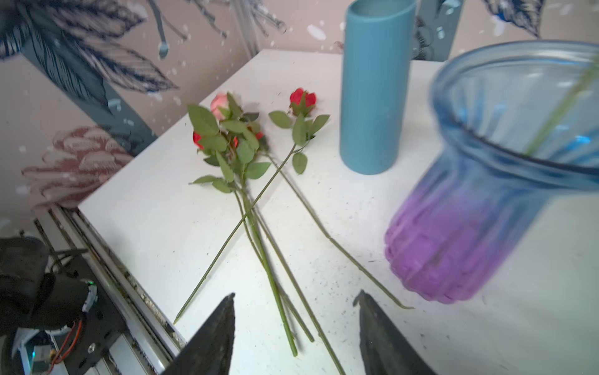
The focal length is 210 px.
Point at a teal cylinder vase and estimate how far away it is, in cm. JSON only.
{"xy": [379, 25], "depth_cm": 20.3}
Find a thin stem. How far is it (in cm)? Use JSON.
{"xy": [260, 222], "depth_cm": 34.8}
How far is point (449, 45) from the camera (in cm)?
49.4
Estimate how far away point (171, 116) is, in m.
0.655
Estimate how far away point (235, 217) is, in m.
0.371
